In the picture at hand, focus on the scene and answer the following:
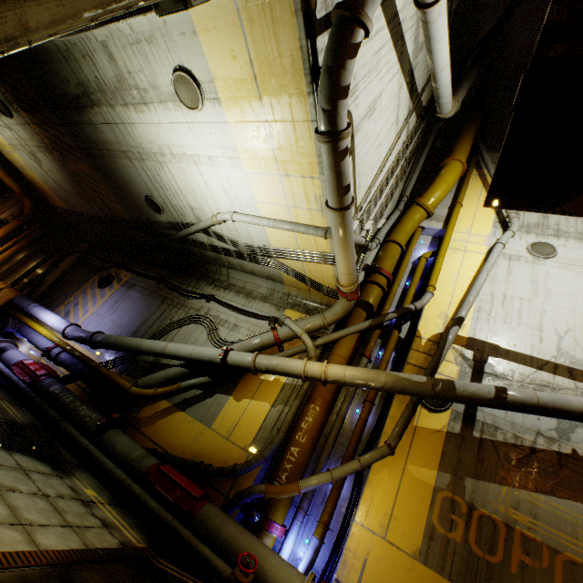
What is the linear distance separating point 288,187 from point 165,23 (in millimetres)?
3777

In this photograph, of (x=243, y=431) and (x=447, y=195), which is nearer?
(x=243, y=431)

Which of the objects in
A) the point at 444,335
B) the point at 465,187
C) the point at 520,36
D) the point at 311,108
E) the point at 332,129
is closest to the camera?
the point at 332,129

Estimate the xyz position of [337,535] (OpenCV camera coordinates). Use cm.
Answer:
(103, 545, 652)

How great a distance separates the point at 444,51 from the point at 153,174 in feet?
29.0

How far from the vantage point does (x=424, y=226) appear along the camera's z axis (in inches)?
460

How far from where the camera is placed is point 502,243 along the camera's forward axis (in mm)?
9555

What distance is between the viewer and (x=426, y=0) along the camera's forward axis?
18.7ft

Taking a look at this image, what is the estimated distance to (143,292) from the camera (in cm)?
1270

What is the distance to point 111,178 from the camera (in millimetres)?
11008

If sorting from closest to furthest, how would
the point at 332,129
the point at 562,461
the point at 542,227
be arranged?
the point at 332,129 → the point at 562,461 → the point at 542,227

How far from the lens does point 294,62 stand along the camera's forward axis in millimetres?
4949

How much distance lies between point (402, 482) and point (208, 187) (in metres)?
9.13

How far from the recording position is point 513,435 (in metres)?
6.72

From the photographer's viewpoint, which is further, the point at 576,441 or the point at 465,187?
the point at 465,187

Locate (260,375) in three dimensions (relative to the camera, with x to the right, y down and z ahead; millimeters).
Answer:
(-972, 2606, 9016)

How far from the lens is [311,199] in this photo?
7.05 m

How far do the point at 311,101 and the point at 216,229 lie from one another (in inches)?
228

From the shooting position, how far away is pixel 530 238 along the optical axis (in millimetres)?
10195

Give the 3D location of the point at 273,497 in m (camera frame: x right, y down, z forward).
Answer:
(-0.41, 4.75, 6.71)

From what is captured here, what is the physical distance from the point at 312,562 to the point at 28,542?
5.25 m

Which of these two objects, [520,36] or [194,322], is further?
[520,36]

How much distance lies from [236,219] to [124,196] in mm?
6053
